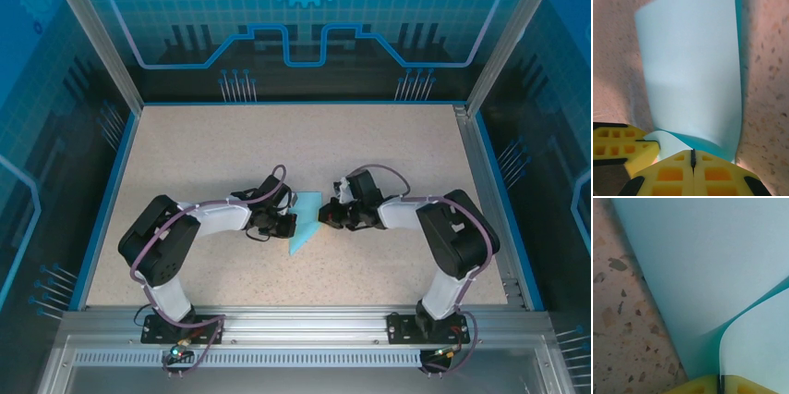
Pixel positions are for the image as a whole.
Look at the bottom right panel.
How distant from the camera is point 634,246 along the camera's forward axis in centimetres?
8.0

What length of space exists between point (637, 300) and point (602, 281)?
11 mm

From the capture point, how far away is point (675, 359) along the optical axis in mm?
90

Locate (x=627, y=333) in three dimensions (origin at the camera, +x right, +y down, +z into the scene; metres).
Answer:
(-0.018, 0.011, 0.084)

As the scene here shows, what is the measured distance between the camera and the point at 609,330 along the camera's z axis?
0.083 metres

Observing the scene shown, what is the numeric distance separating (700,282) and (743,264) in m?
0.016

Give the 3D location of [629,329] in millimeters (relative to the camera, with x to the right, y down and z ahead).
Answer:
(-18, 10, 84)

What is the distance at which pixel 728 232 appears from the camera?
0.086 meters

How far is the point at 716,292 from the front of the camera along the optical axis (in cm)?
8.9

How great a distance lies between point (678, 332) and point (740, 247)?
0.107ft

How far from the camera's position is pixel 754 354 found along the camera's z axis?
0.317 ft

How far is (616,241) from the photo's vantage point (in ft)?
0.259

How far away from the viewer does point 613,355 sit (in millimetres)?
85

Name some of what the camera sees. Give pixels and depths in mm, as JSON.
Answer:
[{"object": "paper plane", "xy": [739, 221], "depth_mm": 87}]
